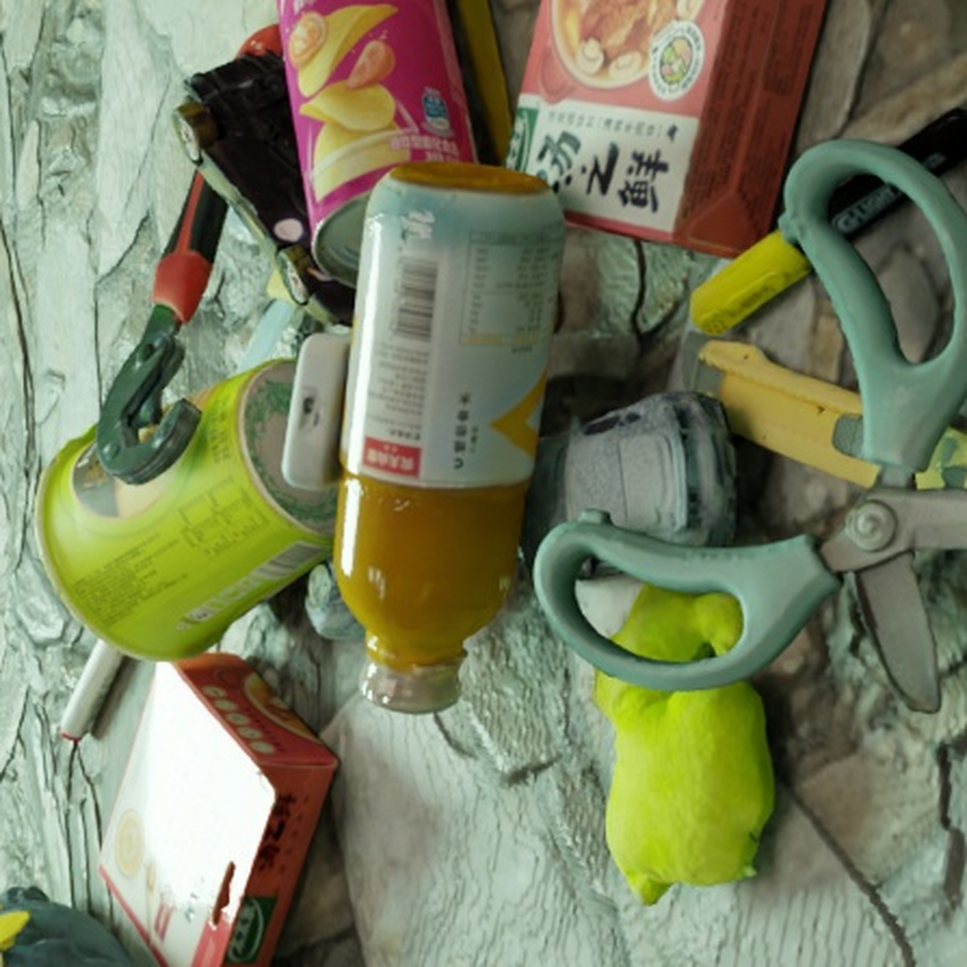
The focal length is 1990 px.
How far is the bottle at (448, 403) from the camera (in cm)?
68.4
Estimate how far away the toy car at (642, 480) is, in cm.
67.2
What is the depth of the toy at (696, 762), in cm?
63.9
